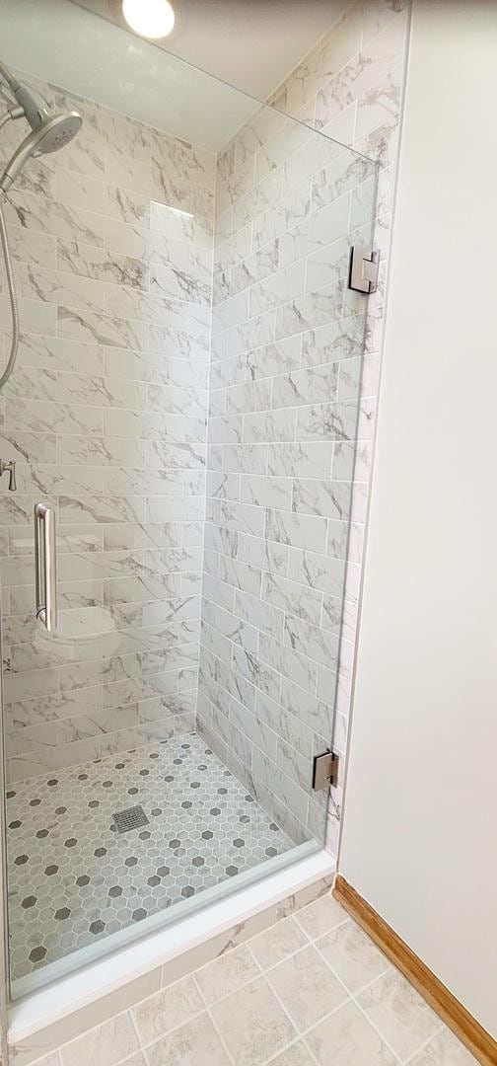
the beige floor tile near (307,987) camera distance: 1.28 m
